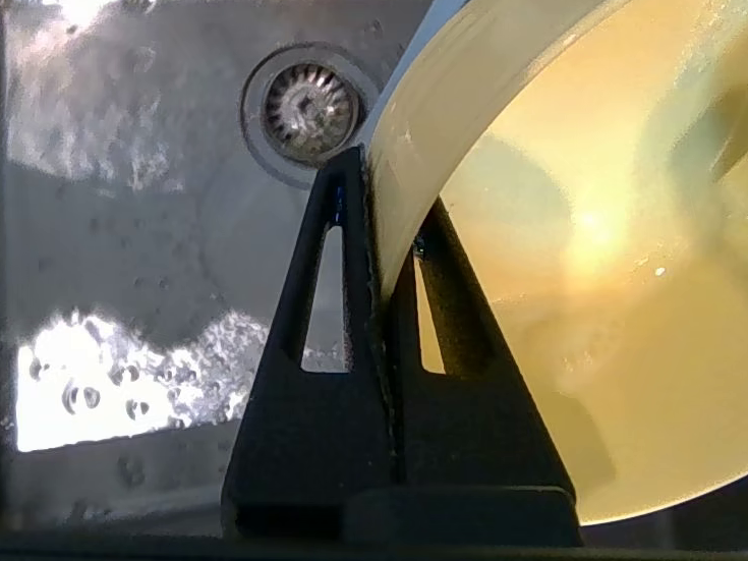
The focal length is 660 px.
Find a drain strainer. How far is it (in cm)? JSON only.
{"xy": [310, 89], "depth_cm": 48.8}
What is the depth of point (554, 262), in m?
0.165
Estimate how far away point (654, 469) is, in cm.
13.4
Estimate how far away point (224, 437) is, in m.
0.436
